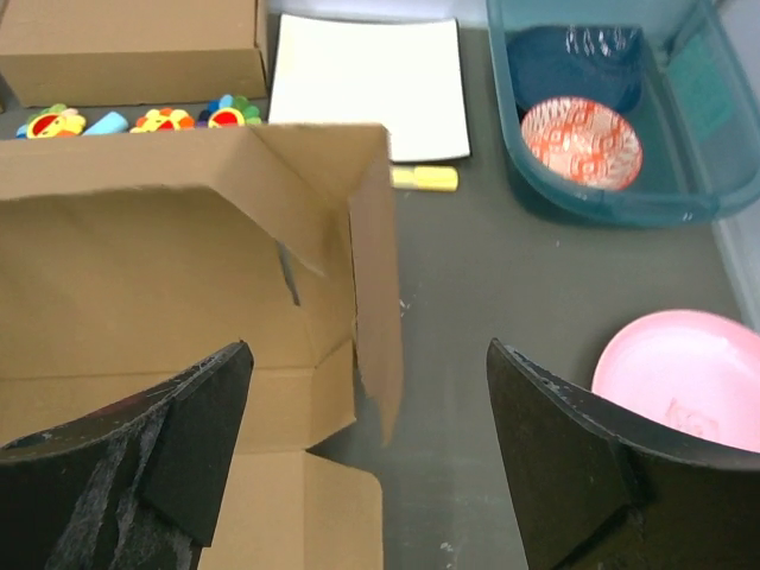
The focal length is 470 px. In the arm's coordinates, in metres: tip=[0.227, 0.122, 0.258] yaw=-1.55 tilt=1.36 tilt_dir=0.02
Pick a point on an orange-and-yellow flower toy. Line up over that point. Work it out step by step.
Orange-and-yellow flower toy: pixel (159, 119)
Going straight down, the gripper lands at: (363, 460)
Error right in the image ≈ -0.214 m
Error up in the image ≈ 0.325 m
Image right, in the arm's axes = (cos(yaw), sin(yaw)) = (cos(-1.55), sin(-1.55)) = (0.021, -1.000)
Image up, in the arm's axes = (-sin(yaw), cos(yaw)) = (1.000, 0.021)
Move = error right × image right + error up × image up = -0.214 × (0.021, -1.000) + 0.325 × (1.000, 0.021) = (0.321, 0.221) m
New position = tip + move = (0.227, 0.122) + (0.321, 0.221) = (0.548, 0.343) m
Distance to move = √(0.321² + 0.221²) = 0.390 m
Lined up before the move (within 0.02 m)? 0.390 ≥ 0.02, so no
